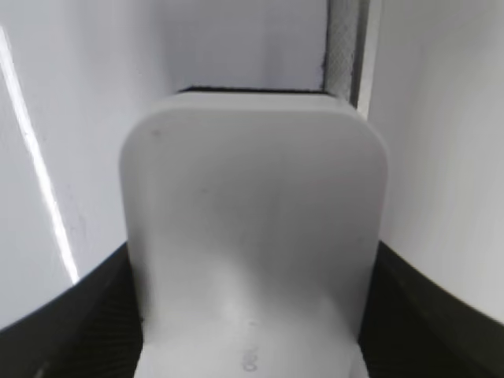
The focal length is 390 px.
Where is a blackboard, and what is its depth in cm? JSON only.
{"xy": [79, 102], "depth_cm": 16.7}
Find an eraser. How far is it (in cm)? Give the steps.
Location: (252, 213)
Endpoints: (127, 233), (378, 233)
Apparent size = 378 - 127 = 251 px
Physical size ≈ 6.0 cm
Distance from the camera = focal length * physical size / apparent size = 390 * 6.0 / 251 = 9.3 cm
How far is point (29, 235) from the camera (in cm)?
19.9
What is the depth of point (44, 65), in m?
0.160
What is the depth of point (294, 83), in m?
0.158
